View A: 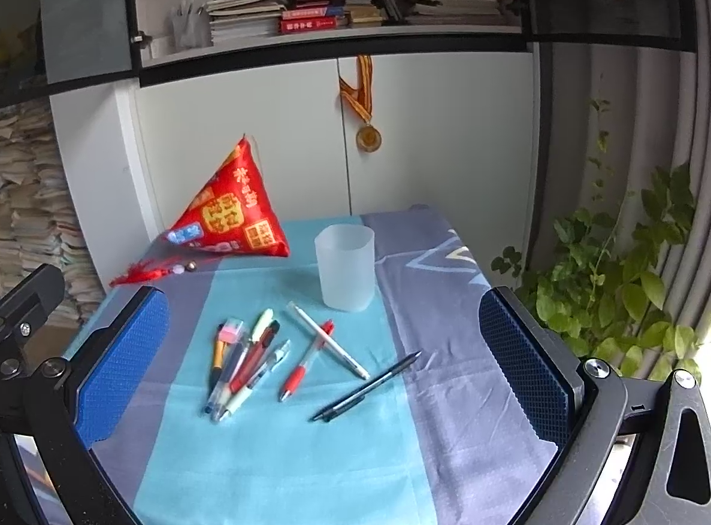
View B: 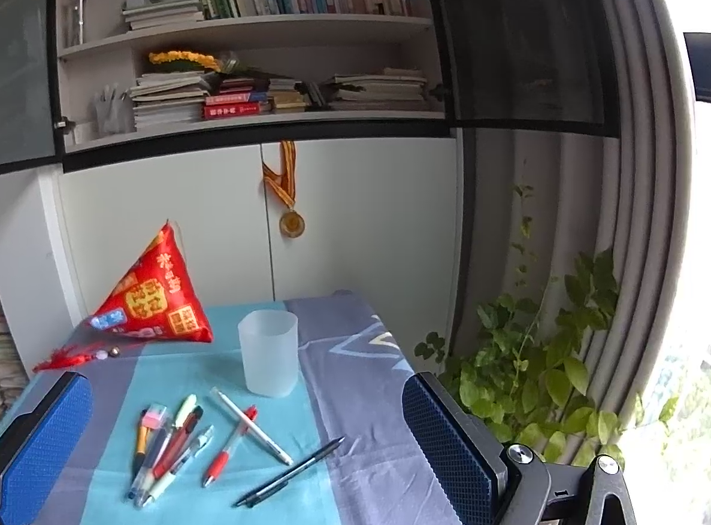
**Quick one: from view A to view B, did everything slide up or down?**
down

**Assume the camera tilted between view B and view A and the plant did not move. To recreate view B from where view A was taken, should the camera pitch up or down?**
up

